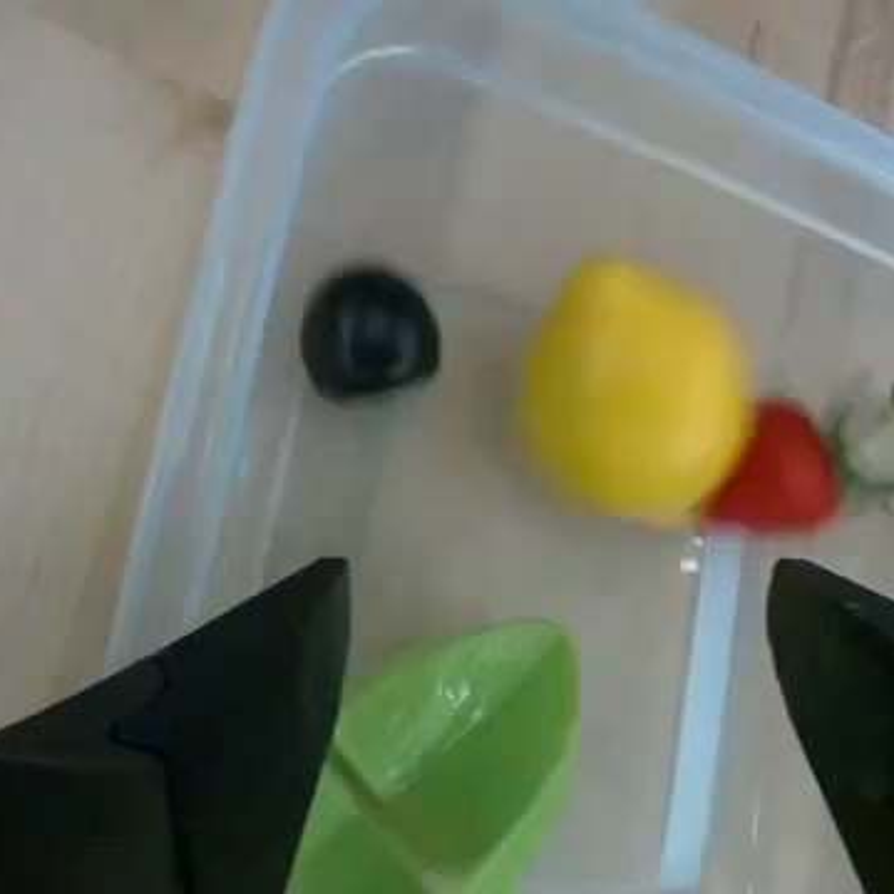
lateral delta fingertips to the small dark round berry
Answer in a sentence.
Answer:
The off-center distance of the small dark round berry from the gripper centerline is 3 centimetres left.
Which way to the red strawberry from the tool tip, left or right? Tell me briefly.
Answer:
Measured against the claw, the red strawberry lies right.
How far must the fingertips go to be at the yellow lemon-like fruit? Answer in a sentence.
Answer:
The gap between the jaw tips and the yellow lemon-like fruit is about 5 centimetres.
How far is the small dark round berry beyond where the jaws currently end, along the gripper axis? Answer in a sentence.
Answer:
The along-axis distance from the fingertips to the small dark round berry works out to 5 centimetres.
